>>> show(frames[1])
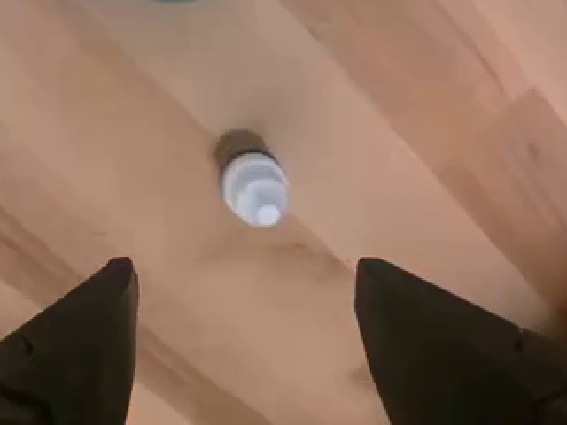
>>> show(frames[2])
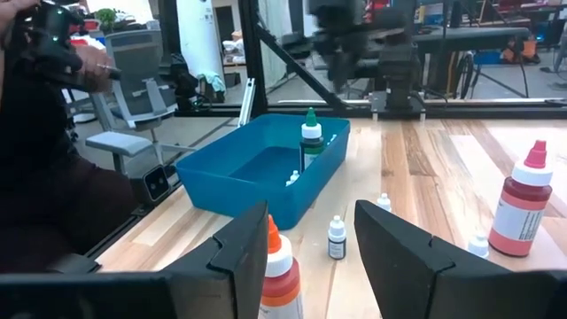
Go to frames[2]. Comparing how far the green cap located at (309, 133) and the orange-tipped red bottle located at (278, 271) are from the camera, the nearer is the orange-tipped red bottle.
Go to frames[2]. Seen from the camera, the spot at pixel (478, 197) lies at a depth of 382 mm.
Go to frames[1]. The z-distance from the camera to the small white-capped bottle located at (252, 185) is 166 mm.
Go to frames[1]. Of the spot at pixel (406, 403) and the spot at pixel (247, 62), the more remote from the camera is the spot at pixel (247, 62).
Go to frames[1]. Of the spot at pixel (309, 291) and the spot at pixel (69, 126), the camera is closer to the spot at pixel (69, 126).
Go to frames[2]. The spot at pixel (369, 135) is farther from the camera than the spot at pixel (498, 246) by 316 mm.
